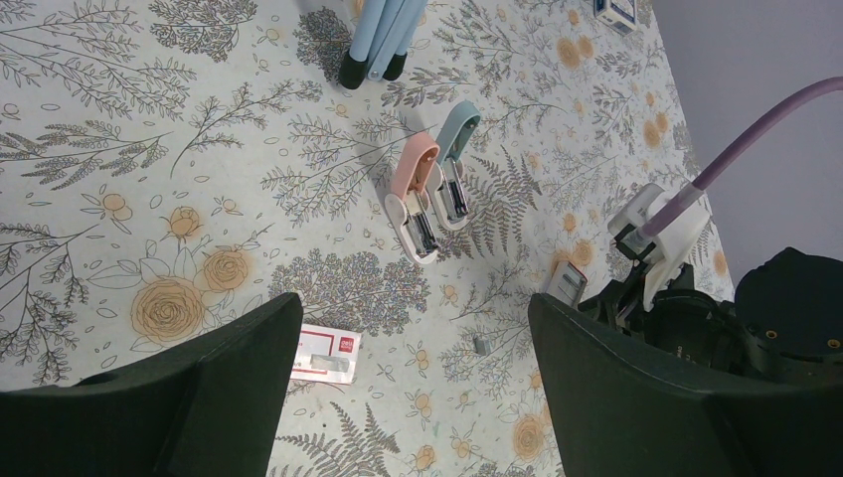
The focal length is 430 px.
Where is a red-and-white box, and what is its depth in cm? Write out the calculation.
Location: (329, 347)
Edges: (321, 381), (331, 328)
Span in the image = √((331 - 321)² + (381 - 328)²) = 54 px
True span ≈ 3.6 cm
Distance from the camera = focal length × true span / span in the image = 430 × 3.6 / 54 = 28.7 cm
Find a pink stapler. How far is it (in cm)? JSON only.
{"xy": [408, 201], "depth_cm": 33.8}
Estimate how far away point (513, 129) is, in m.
0.444
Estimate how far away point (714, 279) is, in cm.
64.1
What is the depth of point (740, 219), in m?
0.699
